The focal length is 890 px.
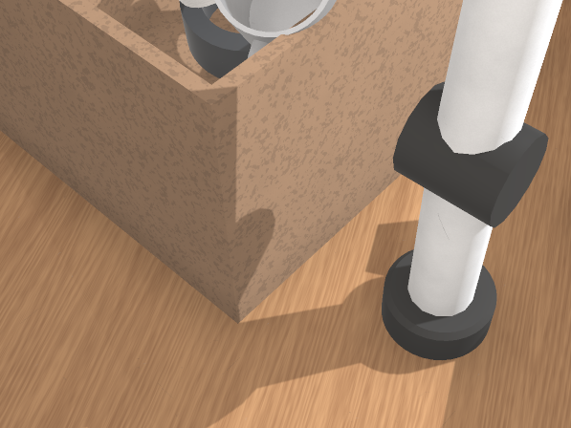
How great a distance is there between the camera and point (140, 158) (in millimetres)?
575

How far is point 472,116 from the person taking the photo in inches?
17.80

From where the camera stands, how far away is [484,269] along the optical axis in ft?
2.03

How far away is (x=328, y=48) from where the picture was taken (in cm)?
52.0

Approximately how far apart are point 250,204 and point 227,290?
3.32 inches

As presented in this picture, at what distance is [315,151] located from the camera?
1.901ft

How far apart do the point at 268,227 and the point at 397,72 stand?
5.46 inches

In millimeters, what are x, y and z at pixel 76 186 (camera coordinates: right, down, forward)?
(-162, -21, 703)

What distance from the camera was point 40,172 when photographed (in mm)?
728

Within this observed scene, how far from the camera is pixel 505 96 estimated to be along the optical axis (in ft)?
1.44

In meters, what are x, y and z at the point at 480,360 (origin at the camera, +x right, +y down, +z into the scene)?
(0.135, 0.102, 0.615)

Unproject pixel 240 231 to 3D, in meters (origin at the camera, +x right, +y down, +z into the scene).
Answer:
(-0.028, 0.011, 0.563)

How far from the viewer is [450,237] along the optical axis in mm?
527

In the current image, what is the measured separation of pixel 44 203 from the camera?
0.71 meters

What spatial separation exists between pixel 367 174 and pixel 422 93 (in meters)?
0.07
